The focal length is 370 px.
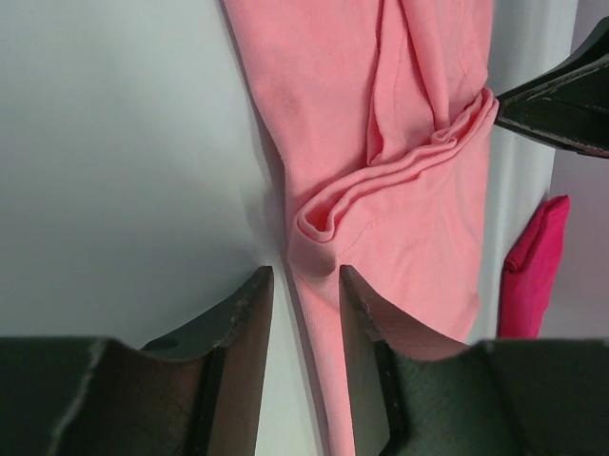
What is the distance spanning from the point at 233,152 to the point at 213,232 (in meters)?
0.028

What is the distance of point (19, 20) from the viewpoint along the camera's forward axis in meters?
0.079

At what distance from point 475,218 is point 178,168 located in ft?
0.803

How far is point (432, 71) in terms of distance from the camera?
18.3 centimetres

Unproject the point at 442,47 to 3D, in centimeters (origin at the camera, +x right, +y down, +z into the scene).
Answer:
(7.1, -9.3, 19.3)

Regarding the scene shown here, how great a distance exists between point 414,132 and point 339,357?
0.392 ft

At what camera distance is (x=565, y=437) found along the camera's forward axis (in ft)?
0.095

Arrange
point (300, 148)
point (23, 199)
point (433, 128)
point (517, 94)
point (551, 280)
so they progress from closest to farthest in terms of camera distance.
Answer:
point (23, 199) < point (300, 148) < point (433, 128) < point (517, 94) < point (551, 280)

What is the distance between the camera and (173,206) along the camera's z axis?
0.369 ft

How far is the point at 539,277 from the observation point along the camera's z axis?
1.707 ft

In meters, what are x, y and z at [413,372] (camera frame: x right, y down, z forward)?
(0.014, 0.019, 0.048)

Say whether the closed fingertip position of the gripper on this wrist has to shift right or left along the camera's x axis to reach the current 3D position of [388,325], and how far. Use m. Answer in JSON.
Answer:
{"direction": "right", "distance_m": 0.021}

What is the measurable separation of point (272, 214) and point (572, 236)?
0.684m

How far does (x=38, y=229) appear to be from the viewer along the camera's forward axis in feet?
0.287

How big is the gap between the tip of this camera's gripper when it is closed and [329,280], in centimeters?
1.4

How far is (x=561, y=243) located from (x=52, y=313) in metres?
0.687

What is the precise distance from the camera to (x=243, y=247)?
0.448 ft

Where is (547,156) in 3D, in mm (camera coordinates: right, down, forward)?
(349, -100, 530)

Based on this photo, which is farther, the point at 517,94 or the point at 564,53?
the point at 564,53

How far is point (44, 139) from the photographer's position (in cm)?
8.5

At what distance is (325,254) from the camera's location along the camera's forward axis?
14.5 centimetres

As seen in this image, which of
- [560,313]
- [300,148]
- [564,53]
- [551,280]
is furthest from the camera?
[560,313]

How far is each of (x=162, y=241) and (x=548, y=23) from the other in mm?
471

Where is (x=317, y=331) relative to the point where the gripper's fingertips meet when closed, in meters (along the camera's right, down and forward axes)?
(0.007, 0.029, 0.017)

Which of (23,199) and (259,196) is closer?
(23,199)

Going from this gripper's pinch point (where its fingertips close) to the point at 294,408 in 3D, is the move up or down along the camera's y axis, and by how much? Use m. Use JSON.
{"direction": "down", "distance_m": 0.072}

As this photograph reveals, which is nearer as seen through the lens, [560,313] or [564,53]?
[564,53]
